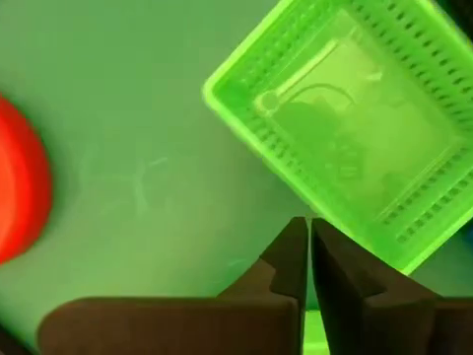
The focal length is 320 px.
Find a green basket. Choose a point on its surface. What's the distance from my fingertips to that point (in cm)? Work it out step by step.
Where the fingertips would meet: pixel (310, 235), depth: about 11.0 cm
Green basket: pixel (381, 133), depth: about 22.3 cm
Ahead = object depth - fingertip depth = 22.3 - 11.0 = 11.3 cm
Right of the fingertips: about 6.1 cm
Down from the fingertips: about -5.1 cm
Straight-line distance = sqrt(ahead^2 + right^2 + down^2) = sqrt(11.3^2 + 6.1^2 + (-5.1)^2) = 13.8 cm
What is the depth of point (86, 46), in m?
0.223
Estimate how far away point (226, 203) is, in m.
0.242
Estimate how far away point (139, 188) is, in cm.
24.1
